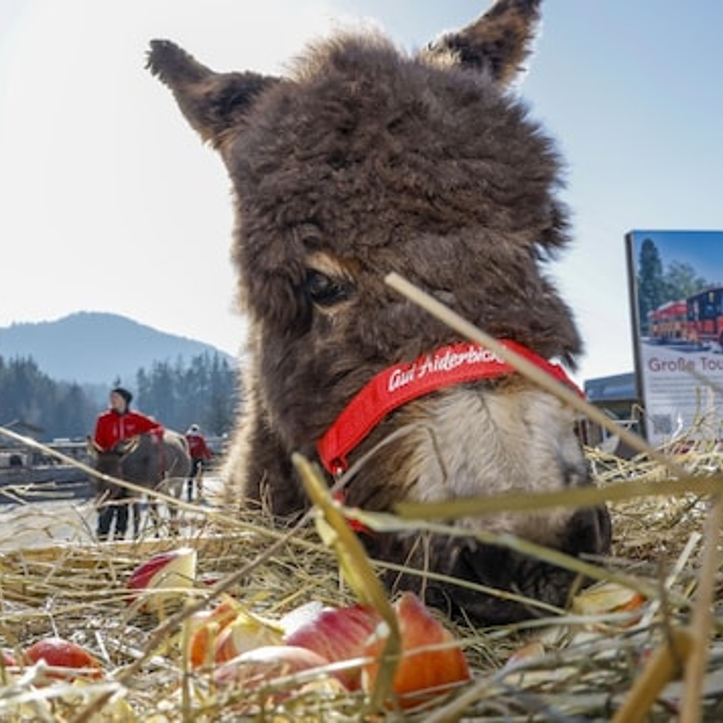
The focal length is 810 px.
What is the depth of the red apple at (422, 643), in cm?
28.3
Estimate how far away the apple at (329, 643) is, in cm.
33.3
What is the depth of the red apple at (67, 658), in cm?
35.6
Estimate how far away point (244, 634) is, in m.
0.352
